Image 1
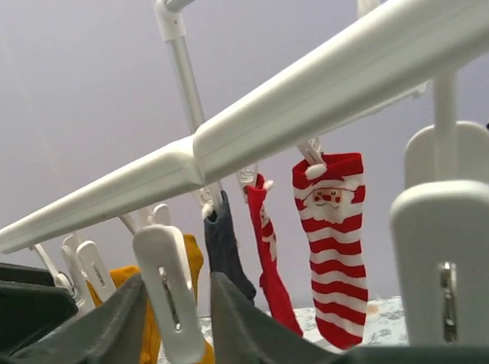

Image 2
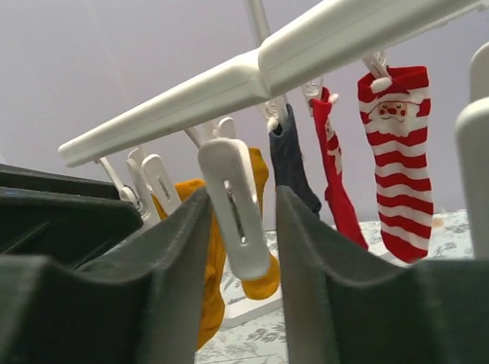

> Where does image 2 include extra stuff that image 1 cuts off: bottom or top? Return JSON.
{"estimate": "bottom"}
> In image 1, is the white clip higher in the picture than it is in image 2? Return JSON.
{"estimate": "no"}
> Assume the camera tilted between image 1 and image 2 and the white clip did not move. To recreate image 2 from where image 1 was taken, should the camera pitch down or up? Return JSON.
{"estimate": "down"}
